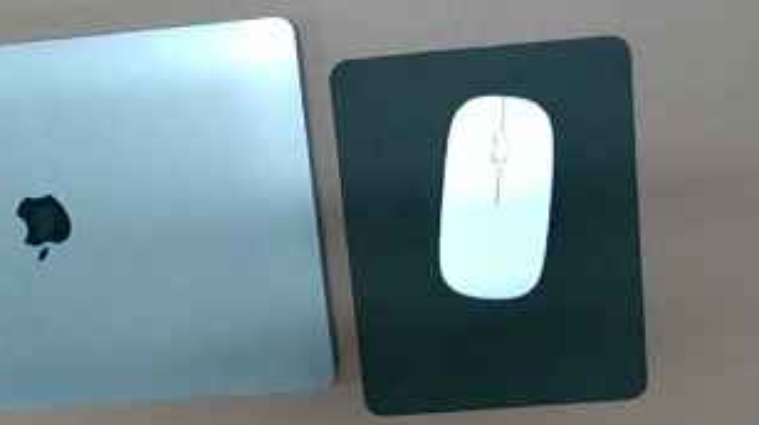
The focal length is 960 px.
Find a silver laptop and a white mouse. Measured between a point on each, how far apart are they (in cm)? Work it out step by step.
Silver laptop: at (72, 221), depth: about 54.4 cm
White mouse: at (495, 213), depth: about 52.3 cm
Offset across the image: about 23.8 cm
Depth offset = 54.4 - 52.3 = 2.1 cm
Straight-line distance = sqrt(offset across the image^2 + depth offset^2) = sqrt(23.8^2 + 2.1^2) = 23.9 cm
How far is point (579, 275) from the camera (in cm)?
54.3
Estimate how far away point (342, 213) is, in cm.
54.4
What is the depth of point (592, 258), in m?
0.541
